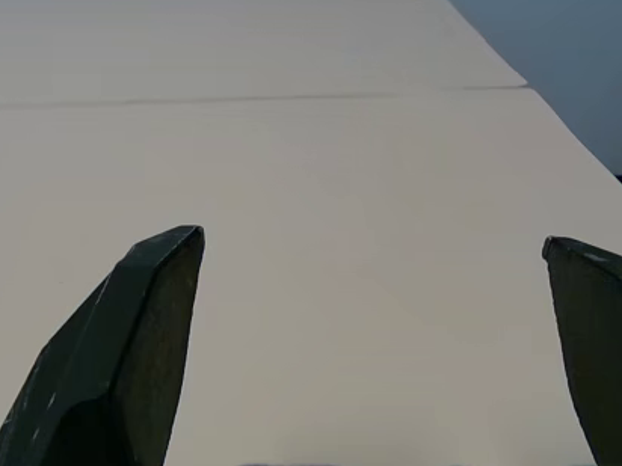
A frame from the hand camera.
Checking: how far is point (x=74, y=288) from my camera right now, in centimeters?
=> 26.2 centimeters
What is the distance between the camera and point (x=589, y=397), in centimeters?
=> 10.0 centimeters
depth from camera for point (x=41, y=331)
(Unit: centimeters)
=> 24.2 centimeters
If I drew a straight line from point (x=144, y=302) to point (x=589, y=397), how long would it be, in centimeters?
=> 7.5 centimeters
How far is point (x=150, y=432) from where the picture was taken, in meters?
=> 0.088 meters
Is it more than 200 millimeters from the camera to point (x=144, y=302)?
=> no
